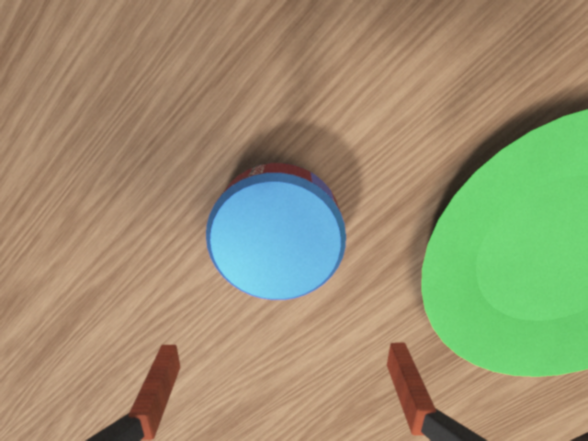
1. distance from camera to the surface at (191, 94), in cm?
18.9 centimeters
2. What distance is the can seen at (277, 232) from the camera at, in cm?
18.4 centimeters
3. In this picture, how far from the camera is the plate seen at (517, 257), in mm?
224 millimeters
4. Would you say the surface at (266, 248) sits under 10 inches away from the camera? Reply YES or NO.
YES
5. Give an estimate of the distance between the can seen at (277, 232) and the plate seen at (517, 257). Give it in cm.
17.4 centimeters
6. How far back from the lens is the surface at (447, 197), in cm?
21.1 centimeters
